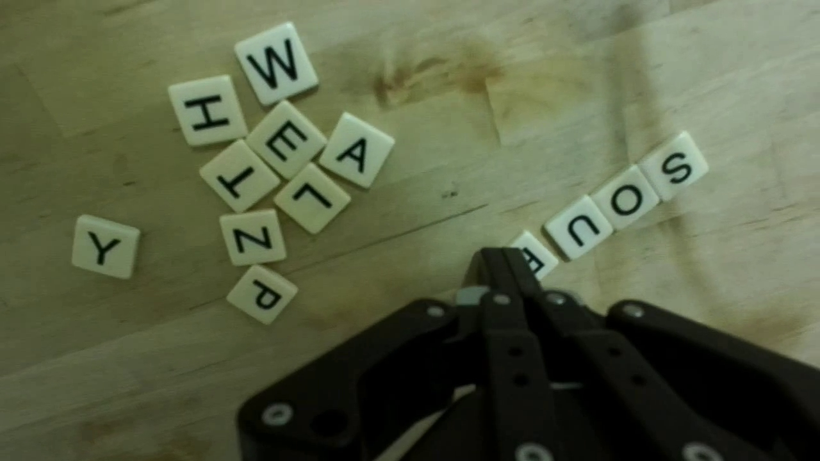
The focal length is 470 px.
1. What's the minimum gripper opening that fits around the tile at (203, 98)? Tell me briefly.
1.9 cm or so.
